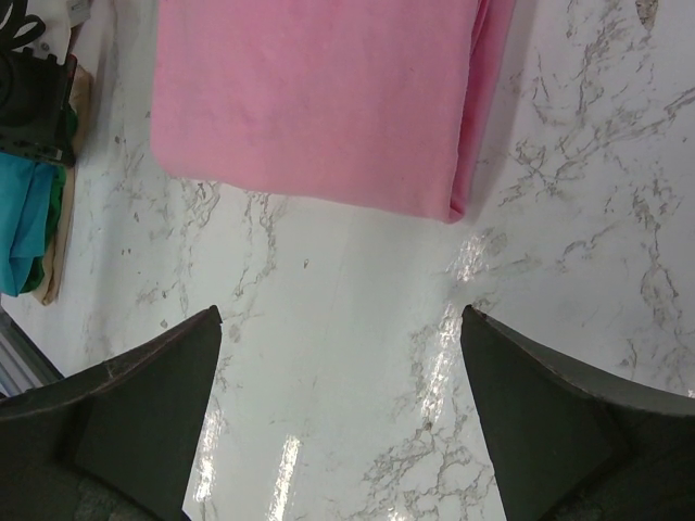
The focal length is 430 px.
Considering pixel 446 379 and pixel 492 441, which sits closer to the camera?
pixel 492 441

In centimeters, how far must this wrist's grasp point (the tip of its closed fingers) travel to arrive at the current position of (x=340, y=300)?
10.1

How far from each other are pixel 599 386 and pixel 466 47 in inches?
5.58

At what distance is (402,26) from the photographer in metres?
0.182

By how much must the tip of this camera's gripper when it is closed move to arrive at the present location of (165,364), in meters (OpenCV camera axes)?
(-0.042, 0.004, -0.046)

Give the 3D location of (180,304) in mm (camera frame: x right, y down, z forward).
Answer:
(-135, 35, 346)

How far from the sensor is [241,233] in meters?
0.302

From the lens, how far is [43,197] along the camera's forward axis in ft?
1.506

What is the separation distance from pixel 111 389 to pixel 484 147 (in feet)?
0.590

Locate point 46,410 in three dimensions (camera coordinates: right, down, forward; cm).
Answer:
(-4.7, 2.4, 6.6)

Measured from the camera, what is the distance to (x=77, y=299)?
1.525 ft

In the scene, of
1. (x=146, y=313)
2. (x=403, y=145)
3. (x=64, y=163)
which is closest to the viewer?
(x=403, y=145)

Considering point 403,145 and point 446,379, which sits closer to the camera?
point 403,145

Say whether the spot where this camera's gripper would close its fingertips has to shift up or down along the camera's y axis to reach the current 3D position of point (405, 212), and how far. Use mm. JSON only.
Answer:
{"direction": "up", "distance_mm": 44}

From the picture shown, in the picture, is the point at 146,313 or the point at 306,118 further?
the point at 146,313

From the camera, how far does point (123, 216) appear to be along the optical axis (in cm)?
40.2

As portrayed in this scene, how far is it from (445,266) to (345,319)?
69 mm

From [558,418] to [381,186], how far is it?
13.7cm

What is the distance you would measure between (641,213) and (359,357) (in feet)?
0.497

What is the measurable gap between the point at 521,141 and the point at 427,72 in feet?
0.175

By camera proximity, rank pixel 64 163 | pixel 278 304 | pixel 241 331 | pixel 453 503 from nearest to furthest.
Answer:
pixel 453 503, pixel 278 304, pixel 241 331, pixel 64 163

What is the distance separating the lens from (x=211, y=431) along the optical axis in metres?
0.325

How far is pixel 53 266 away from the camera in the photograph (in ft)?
1.645

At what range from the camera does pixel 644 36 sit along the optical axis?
0.533 ft

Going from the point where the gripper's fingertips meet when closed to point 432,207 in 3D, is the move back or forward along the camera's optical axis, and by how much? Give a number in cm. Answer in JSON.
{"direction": "forward", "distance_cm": 4.1}

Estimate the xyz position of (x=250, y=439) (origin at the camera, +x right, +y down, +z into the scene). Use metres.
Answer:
(-0.067, 0.125, 0.298)

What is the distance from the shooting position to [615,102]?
16.8cm
